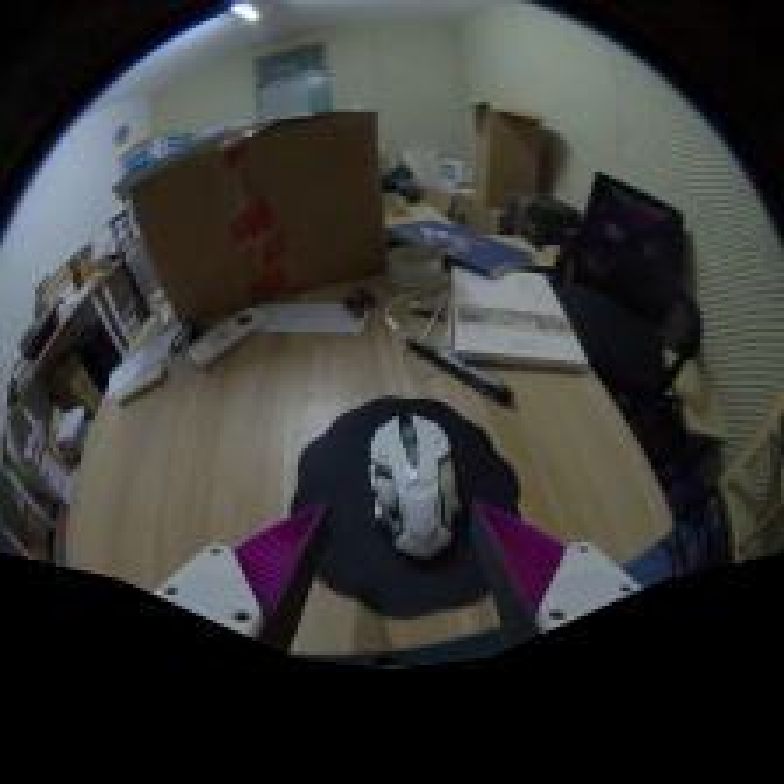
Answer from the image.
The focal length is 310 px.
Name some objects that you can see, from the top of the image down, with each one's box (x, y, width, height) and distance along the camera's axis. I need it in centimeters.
- cardboard box: [130, 112, 255, 214]; 37.9 cm
- cardboard box: [452, 189, 52, 45]; 204.8 cm
- blue book: [385, 220, 147, 60]; 51.5 cm
- clear plastic container: [385, 245, 59, 49]; 44.8 cm
- white book: [452, 266, 136, 105]; 39.1 cm
- white paper sheet: [259, 304, 109, 32]; 46.0 cm
- white remote control: [189, 308, 73, 60]; 40.0 cm
- black pen: [406, 340, 108, 66]; 34.1 cm
- black mouse pad: [290, 399, 228, 217]; 21.0 cm
- white computer mouse: [371, 416, 87, 144]; 22.8 cm

